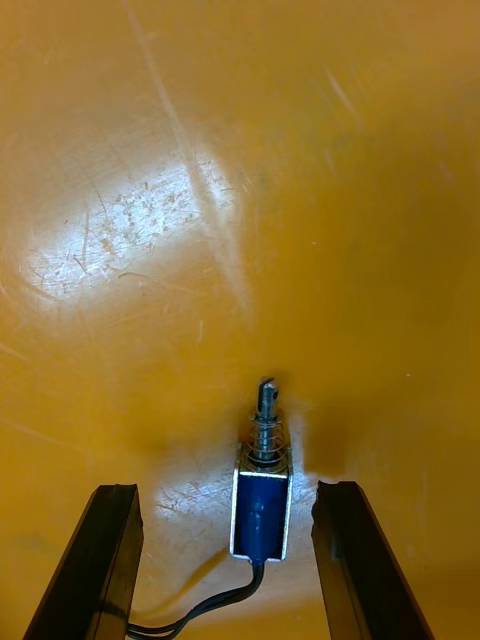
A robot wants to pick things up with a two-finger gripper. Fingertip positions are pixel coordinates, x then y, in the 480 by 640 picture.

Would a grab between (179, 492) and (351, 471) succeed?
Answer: Yes

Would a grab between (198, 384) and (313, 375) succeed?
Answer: No

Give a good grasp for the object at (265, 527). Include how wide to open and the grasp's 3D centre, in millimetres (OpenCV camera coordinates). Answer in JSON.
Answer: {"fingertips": [[198, 464], [333, 473]], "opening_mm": 38, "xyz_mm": [10, 45, 110]}

